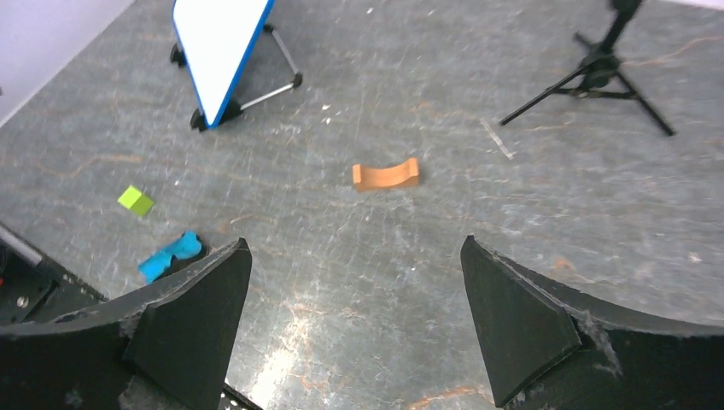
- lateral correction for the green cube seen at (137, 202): left
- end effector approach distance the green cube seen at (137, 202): 8.5 inches
